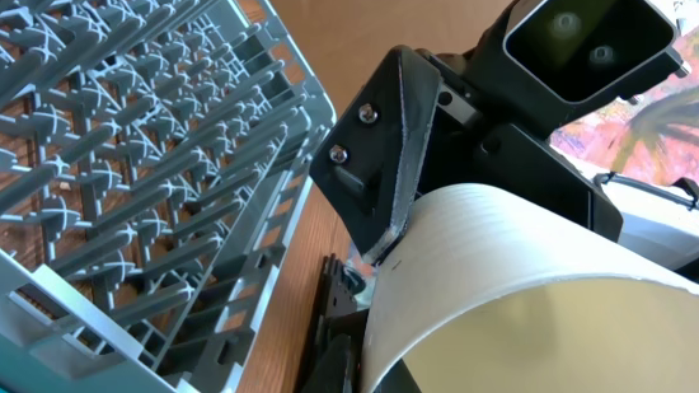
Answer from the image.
what depth is the surface at <435, 275> at
Give it in millimetres. Roughly is fine. Digits only. Answer: 83
What is the depth value of the surface at <298, 351> (millimetres)? Roughly is fine. Digits only. Answer: 495
Looking at this photo, what's the depth of the surface at <211, 299> (millimetres)? Roughly is fine. Digits only. Answer: 366
From the camera, how far is the surface at <89, 344> (millimetres)? Roughly is fine. Digits only. Answer: 236
How far back from the lens is the surface at <220, 356> (millimetres)? Roughly is fine. Digits only. Answer: 294
closer to camera: the surface at <596, 99> or the surface at <140, 347>? Answer: surface at <596, 99>
How far is the surface at <211, 299> from the surface at <220, 356> (millimetres)? Roughly is fine. Digits only. Answer: 81
